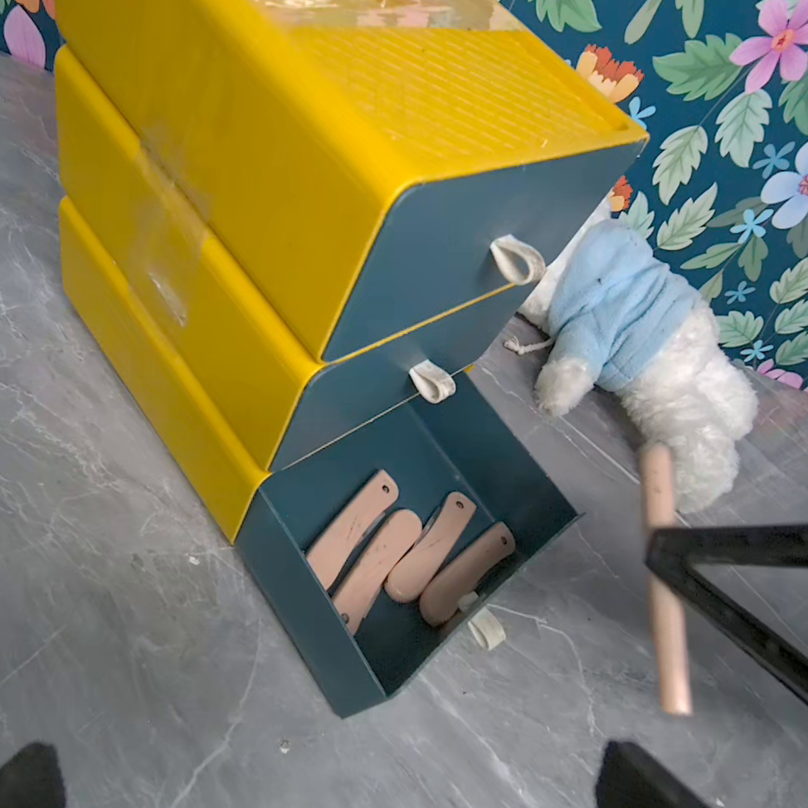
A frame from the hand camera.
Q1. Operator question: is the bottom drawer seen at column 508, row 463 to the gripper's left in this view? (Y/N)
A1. N

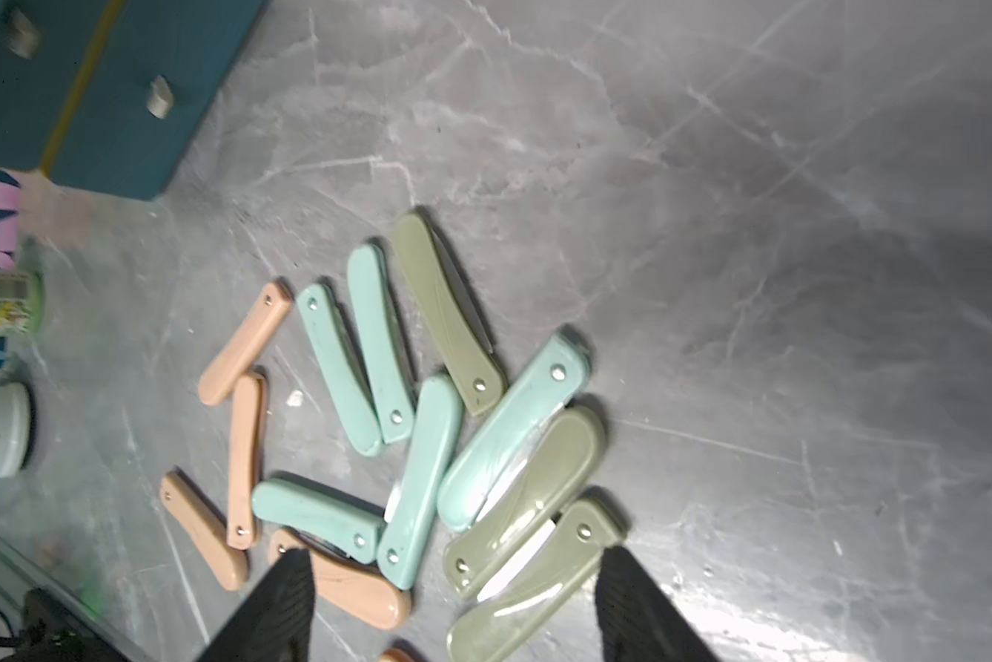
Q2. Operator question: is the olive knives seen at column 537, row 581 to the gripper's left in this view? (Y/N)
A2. N

